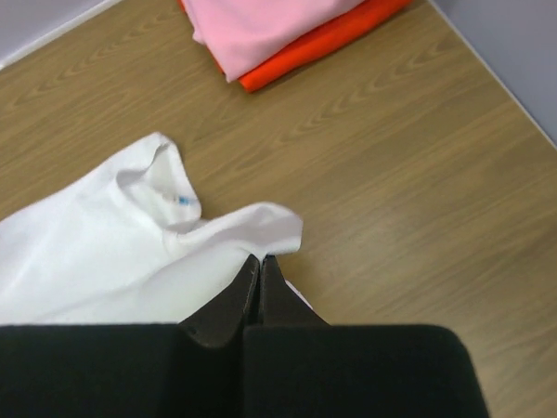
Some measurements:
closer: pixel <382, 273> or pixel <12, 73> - pixel <382, 273>
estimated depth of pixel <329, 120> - 39.4 cm
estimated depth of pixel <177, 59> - 44.7 cm
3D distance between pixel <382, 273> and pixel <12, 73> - 53.4 cm
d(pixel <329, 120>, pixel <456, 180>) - 14.3 cm
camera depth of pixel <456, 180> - 35.6 cm
